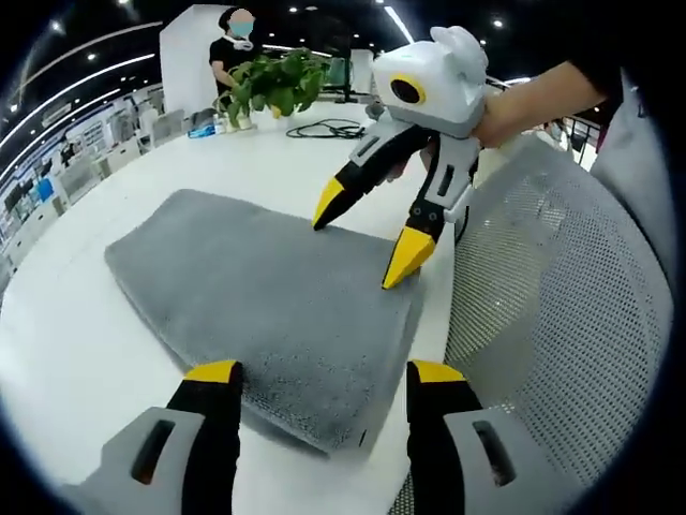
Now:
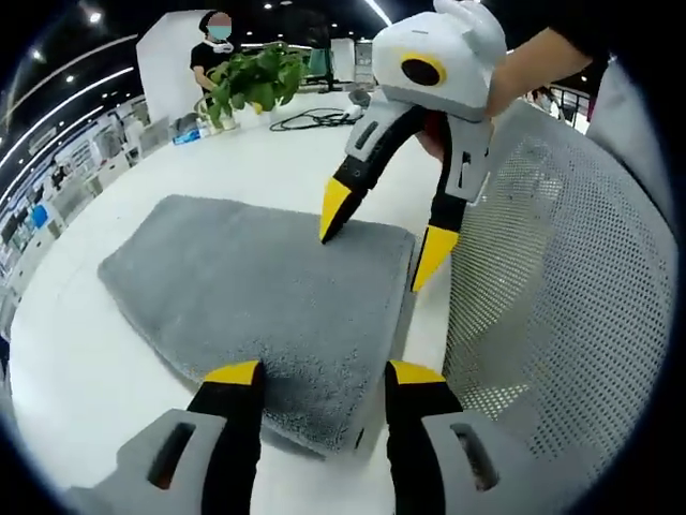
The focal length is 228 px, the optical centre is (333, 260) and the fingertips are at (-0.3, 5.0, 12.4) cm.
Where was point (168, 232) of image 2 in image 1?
[181, 225]
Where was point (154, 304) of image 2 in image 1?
[163, 294]
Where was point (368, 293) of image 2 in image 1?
[378, 304]
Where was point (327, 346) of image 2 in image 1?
[337, 350]
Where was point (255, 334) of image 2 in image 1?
[264, 333]
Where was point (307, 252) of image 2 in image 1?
[318, 258]
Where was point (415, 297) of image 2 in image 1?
[420, 310]
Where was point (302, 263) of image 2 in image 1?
[313, 268]
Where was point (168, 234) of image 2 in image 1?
[180, 227]
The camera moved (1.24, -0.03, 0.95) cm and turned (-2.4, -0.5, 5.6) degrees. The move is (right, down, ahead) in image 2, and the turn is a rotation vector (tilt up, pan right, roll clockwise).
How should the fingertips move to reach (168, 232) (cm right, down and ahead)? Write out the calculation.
In image 1: (181, 225)
Lens distortion: too large to triangulate
Depth by eye ≈ 22.4 cm
Right of the camera ≈ -20.2 cm
Down from the camera ≈ -3.4 cm
Offset = (right, down, depth) − fingertips = (-20.2, -3.4, 22.4) − (-0.3, 5.0, 12.4) = (-19.9, -8.4, 10.0) cm
If I closed now, would that point be between the fingertips? no
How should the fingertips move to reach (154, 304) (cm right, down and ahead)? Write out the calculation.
In image 1: (163, 294)
Lens distortion: too large to triangulate
Depth by eye ≈ 15.7 cm
Right of the camera ≈ -16.3 cm
Down from the camera ≈ 4.0 cm
Offset = (right, down, depth) − fingertips = (-16.3, 4.0, 15.7) − (-0.3, 5.0, 12.4) = (-16.0, -1.0, 3.3) cm
If I closed now, would that point be between the fingertips? no
